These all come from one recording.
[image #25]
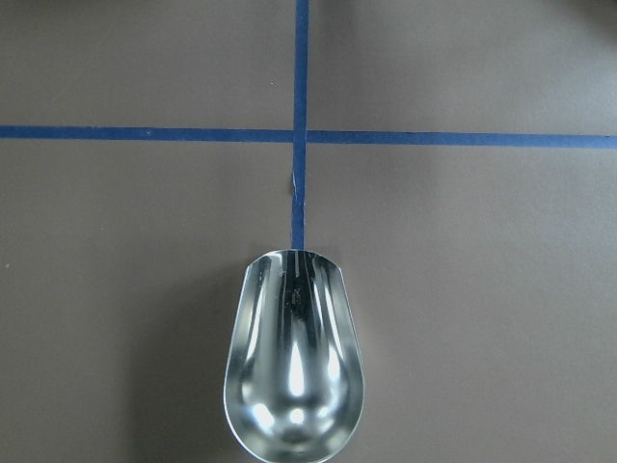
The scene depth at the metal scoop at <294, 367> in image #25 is 32.0 cm.
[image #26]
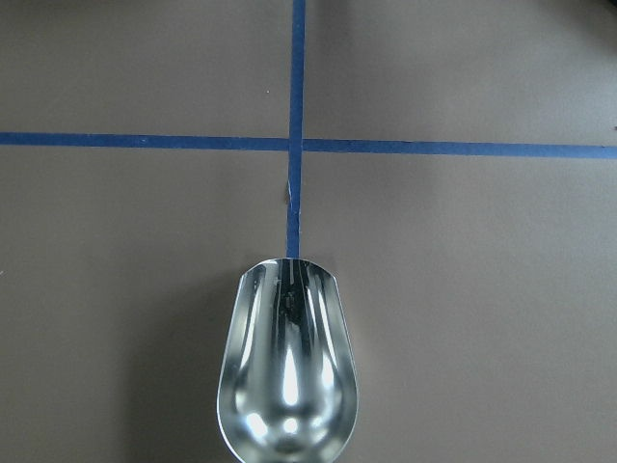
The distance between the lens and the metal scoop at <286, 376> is 32.0 cm.
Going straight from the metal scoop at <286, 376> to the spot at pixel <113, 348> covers 13.8 cm.
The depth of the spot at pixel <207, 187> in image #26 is 34.8 cm.
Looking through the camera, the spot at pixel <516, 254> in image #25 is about 35.0 cm away.
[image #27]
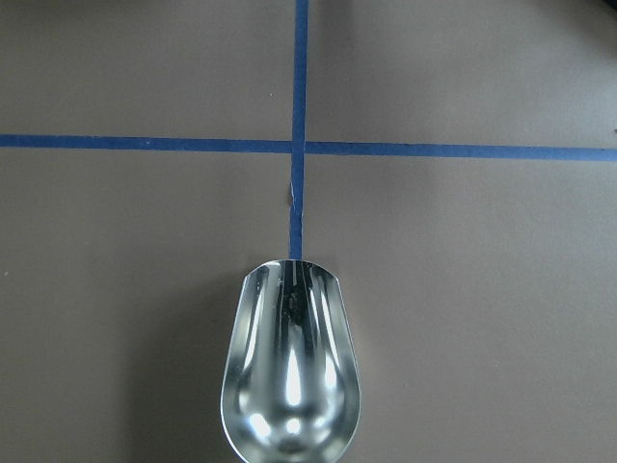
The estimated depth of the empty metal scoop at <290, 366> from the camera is 32.3 cm.
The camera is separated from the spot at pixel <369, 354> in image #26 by 34.7 cm.
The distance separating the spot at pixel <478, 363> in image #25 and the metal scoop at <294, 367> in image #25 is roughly 14.6 cm.
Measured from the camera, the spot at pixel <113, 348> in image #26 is 34.4 cm away.
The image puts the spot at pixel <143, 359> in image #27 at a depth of 34.6 cm.
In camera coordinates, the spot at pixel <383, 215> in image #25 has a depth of 34.9 cm.
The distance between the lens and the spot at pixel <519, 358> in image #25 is 34.8 cm.
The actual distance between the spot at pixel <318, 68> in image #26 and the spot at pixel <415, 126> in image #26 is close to 8.9 cm.
